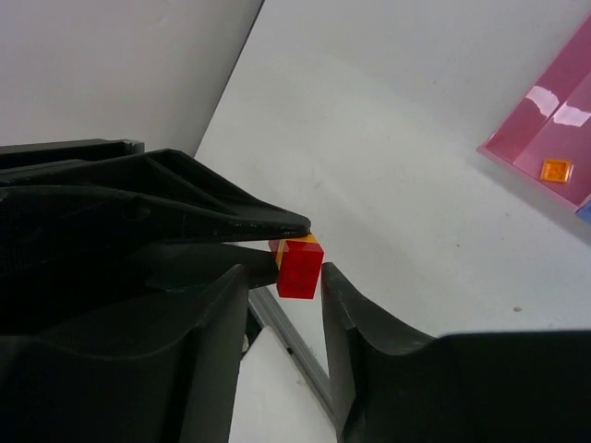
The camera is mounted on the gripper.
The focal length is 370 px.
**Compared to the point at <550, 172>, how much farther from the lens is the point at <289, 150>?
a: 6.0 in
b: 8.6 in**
b

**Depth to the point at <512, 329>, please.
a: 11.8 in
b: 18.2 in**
a

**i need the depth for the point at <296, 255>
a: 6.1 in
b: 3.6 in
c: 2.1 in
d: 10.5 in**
a

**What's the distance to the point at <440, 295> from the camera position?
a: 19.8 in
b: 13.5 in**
b

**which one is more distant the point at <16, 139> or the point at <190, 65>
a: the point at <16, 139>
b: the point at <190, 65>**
b

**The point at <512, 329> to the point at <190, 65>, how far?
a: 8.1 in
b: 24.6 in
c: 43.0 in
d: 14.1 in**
b

